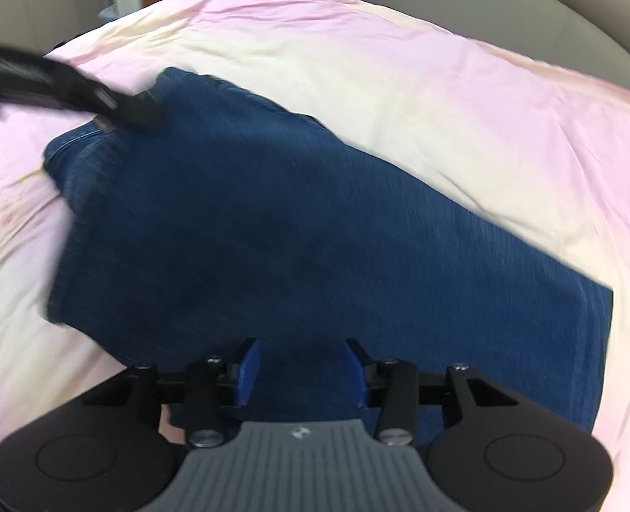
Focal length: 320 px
depth from camera for the surface at (60, 130)
about 31.5cm
depth from camera for the sheet @ (434, 88)
about 40.4cm
depth from camera for the surface at (211, 426)
about 5.8cm
